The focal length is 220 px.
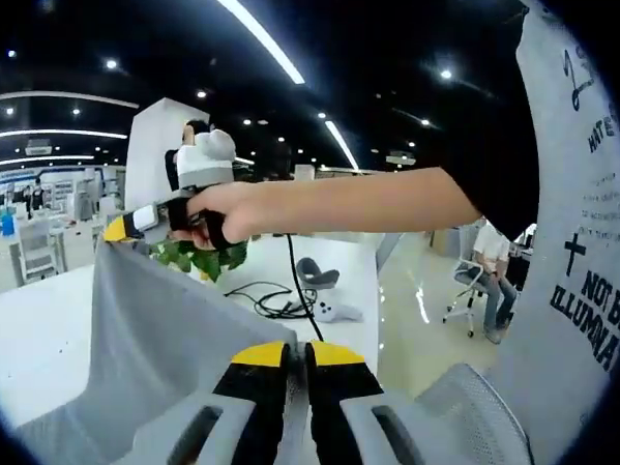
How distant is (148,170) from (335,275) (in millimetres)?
3318

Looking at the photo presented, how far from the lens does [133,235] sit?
182 mm

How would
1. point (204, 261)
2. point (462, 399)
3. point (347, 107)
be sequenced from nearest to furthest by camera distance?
1. point (462, 399)
2. point (204, 261)
3. point (347, 107)

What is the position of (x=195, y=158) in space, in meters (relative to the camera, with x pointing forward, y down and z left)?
(0.209, -0.083, 0.126)

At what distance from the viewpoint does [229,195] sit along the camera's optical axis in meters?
0.201

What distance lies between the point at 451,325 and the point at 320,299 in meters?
2.011

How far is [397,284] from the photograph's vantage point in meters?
2.957

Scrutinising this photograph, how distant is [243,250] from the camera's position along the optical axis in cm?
64.4

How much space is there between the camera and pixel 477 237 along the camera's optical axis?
1.591 meters

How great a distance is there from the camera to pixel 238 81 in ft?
8.975

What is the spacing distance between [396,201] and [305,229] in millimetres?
85

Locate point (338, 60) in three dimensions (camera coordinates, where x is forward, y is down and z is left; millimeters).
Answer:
(2393, -2454, -423)

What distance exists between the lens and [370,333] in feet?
1.627

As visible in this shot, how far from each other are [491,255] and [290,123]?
4355mm

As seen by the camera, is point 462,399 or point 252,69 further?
point 252,69

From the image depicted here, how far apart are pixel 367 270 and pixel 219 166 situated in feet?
3.005

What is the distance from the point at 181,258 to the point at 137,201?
10.471 feet

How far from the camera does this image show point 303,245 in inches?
56.78

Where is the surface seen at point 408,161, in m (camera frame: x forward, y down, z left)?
(5.947, -2.192, -2.986)

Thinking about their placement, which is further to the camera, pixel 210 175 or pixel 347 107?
pixel 347 107

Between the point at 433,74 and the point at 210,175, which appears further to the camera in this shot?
the point at 433,74

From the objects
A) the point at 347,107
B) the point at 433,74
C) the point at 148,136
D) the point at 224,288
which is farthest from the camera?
the point at 347,107

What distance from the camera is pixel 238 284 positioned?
28.94 inches
